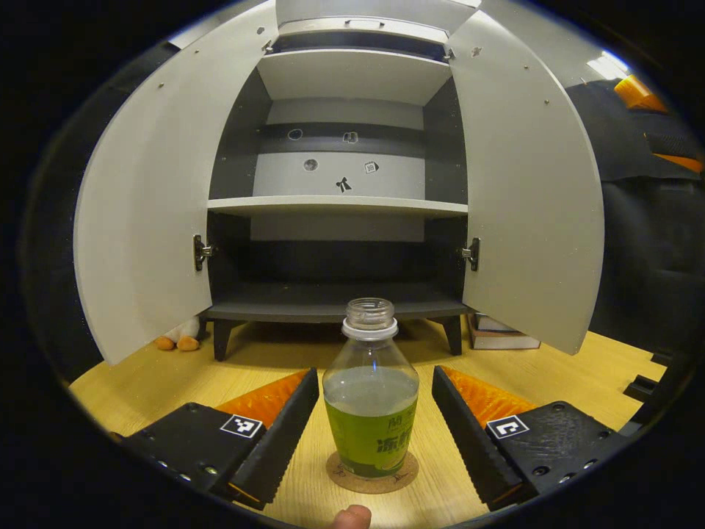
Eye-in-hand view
> Along the viewing direction, how far away is the spot at pixel (x=316, y=362)? Roughly is fine. Tell me briefly.
I'd say 16 inches.
> The spot at pixel (x=558, y=336) is how far from the camera? Roughly is fine. Tell me briefly.
7 inches or so.
> please estimate depth for the spot at pixel (x=543, y=275)
Roughly is fine. Tell me briefly.
Approximately 9 inches.
> Which object, the spot at pixel (x=577, y=214) or the spot at pixel (x=344, y=98), has more distance to the camera? Tell me briefly.
The spot at pixel (x=344, y=98) is the more distant one.
> Depth-wise, the spot at pixel (x=441, y=304) or the spot at pixel (x=410, y=229): which comes first? Tell me briefly.
Going with the spot at pixel (x=441, y=304).
> Estimate, in the real 3D scene, the distance from the spot at pixel (x=558, y=336) to the spot at pixel (x=441, y=304). Roughly is fine. Tell me briefly.
I get 9 inches.
